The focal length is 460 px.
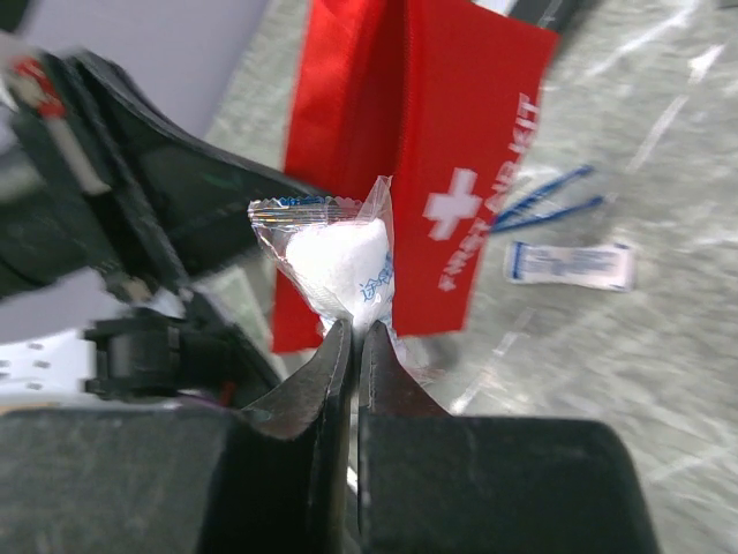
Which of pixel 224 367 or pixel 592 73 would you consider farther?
pixel 224 367

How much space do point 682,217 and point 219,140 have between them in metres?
0.540

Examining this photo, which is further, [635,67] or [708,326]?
[635,67]

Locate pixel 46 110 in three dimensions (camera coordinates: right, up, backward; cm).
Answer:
(-11.8, 5.9, -16.0)

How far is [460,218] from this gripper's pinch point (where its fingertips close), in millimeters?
103

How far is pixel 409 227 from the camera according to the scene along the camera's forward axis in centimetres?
20.9

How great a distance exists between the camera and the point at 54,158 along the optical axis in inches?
6.46

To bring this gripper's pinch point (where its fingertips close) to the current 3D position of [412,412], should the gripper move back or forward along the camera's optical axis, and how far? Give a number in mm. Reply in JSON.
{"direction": "back", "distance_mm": 73}

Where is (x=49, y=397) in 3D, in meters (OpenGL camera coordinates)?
(-0.283, -0.106, -0.386)

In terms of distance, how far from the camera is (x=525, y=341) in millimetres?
345

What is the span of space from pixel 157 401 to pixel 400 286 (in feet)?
1.095

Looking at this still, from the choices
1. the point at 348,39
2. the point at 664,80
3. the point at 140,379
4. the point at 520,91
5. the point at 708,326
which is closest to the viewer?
the point at 348,39

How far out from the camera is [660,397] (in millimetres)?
291

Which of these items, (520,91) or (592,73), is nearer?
(520,91)

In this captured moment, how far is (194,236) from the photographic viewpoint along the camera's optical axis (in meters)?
0.203

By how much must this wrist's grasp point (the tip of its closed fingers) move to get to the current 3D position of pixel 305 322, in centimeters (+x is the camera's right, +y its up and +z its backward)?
(-3.2, -0.6, -8.4)

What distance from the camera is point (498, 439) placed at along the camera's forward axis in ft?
0.106

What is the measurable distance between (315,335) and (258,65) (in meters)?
0.476

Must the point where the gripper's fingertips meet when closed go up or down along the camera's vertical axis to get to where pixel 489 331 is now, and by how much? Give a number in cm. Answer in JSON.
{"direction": "down", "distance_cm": 2.7}

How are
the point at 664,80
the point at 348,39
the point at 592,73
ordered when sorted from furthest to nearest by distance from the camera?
the point at 592,73 → the point at 664,80 → the point at 348,39

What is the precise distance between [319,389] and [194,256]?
140mm

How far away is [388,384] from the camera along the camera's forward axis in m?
0.090

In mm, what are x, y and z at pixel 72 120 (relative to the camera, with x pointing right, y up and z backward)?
(-112, 56, -164)

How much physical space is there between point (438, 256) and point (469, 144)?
5.9 cm

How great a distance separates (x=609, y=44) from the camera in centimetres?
34.0

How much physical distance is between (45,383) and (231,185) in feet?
1.029

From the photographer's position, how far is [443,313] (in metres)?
0.274
